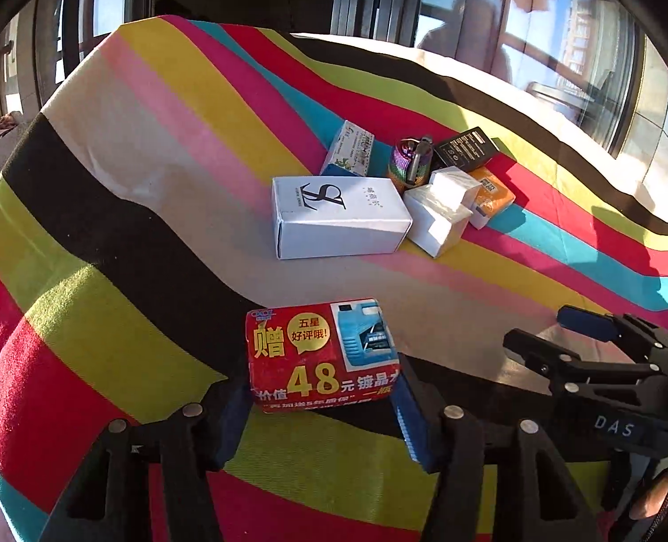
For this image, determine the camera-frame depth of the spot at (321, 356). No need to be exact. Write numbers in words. Four inches
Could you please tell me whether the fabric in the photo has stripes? Yes, colorful stripes.
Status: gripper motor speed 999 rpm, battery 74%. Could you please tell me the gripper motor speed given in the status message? The gripper motor speed is 999 rpm.
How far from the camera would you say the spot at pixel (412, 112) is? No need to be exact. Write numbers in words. Eleven inches
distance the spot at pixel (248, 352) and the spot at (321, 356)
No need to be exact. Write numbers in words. One inch
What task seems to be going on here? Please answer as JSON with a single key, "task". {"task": "picking up or moving small packages on a cloth-covered surface"}
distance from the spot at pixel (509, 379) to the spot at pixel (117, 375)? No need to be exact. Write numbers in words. Eight inches
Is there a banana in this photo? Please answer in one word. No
